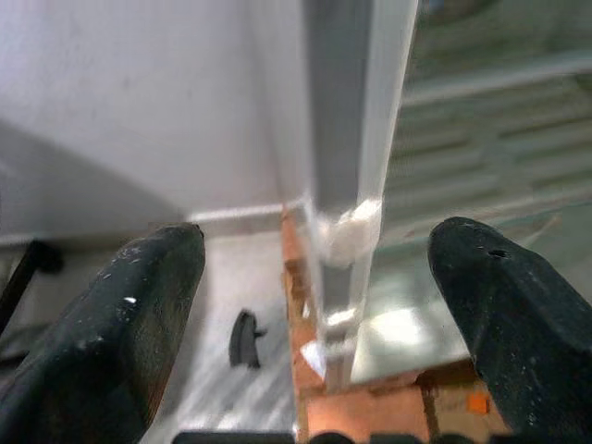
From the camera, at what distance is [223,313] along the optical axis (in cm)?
83.0

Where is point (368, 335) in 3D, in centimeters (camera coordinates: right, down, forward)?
(10.0, 15.9, 54.0)

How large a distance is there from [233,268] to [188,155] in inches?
11.38

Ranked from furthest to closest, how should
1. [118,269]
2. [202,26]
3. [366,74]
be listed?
1. [202,26]
2. [366,74]
3. [118,269]

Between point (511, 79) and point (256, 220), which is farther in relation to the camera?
point (256, 220)

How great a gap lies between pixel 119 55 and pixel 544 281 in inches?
24.58

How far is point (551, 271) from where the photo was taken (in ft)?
0.228

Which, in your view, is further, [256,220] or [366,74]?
[256,220]

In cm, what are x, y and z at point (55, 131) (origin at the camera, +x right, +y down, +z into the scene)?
(-42.2, -16.1, 64.6)

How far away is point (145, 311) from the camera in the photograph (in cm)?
6.5

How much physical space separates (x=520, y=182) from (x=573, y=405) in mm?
361

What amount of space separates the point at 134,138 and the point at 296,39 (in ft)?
2.155

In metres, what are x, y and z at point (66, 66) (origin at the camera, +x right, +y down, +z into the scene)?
(-0.345, -0.235, 0.552)

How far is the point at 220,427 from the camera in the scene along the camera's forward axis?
0.715 meters

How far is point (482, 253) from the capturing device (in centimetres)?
7.8

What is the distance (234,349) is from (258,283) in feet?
0.495

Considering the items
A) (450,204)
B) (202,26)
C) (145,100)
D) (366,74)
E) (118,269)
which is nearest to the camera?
(118,269)

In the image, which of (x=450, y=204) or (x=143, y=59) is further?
(x=143, y=59)

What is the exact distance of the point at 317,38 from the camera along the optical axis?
3.61 inches

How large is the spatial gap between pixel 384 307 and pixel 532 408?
482 millimetres

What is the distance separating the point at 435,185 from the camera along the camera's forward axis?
1.218 feet

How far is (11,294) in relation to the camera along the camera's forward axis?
2.647 ft

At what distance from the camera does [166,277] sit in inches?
2.93
